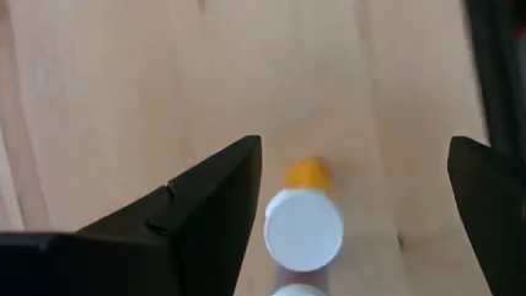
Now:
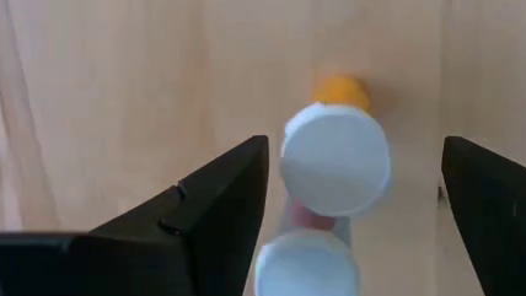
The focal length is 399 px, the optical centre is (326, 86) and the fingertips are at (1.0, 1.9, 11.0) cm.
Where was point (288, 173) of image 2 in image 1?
[272, 247]
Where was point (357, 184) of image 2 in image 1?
[322, 247]
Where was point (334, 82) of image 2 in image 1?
[300, 165]
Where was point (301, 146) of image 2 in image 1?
[277, 225]
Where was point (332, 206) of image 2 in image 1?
[306, 264]
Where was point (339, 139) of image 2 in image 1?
[304, 215]
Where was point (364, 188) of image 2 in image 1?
[327, 249]
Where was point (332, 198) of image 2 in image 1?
[306, 258]
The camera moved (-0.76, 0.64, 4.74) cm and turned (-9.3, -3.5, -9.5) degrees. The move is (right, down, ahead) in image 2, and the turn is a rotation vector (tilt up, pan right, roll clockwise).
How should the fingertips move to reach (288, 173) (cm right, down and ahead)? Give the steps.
Same point in image 1: (272, 247)
Lens distortion: small, but there's too little parallax to triangulate reliably
Depth by eye ~ 9.5 cm
Right of the camera = (x - centre x) * depth / focal length = (288 - 326) * 9.5 / 399 = -0.9 cm
Down from the camera = (y - centre y) * depth / focal length = (173 - 86) * 9.5 / 399 = 2.1 cm
Offset = (right, down, depth) - fingertips = (-0.9, 2.1, 9.5) - (1.0, 1.9, 11.0) = (-1.9, 0.2, -1.5) cm
Between the fingers? yes
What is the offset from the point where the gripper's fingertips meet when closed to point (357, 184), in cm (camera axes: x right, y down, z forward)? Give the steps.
Same point in image 1: (322, 247)
Lens distortion: small
With the camera's turn undone = (322, 247) rotated by (9.3, 3.5, 9.5) degrees = (326, 175)
Parallax in x = 326 - 357 = -31 px
Pixels from centre = 326 - 326 = 0 px
Depth = (focal length * move right - pixels from centre * move ahead) / parallax = (399 * (-0.76) - 0 * 4.74) / (-31) = (-303.24 - 0) / (-31) = -303.24 / (-31) = 9.8 cm
Right of the camera = (x - centre x) * depth / focal length = (357 - 326) * 9.8 / 399 = 0.8 cm
Down from the camera = (y - centre y) * depth / focal length = (184 - 86) * 9.8 / 399 = 2.4 cm
Offset = (right, down, depth) - fingertips = (0.8, 2.4, 9.8) - (1.0, 1.9, 11.0) = (-0.2, 0.5, -1.2) cm
Between the fingers? yes
